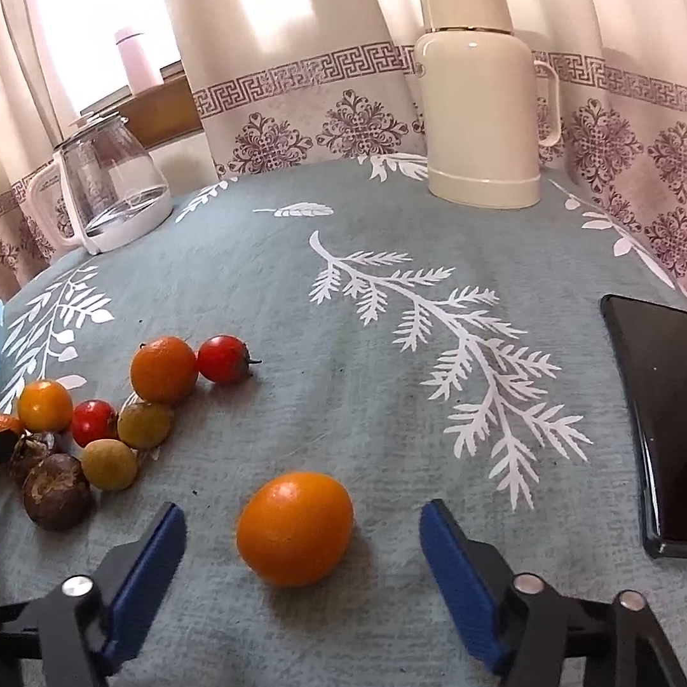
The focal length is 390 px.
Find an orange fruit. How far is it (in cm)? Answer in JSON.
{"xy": [293, 530], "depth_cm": 11.5}
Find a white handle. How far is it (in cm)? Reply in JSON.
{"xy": [551, 140], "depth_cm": 28.4}
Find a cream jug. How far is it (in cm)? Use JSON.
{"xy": [488, 105], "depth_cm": 24.3}
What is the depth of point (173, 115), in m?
0.536
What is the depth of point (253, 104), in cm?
48.8
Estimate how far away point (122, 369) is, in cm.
25.2
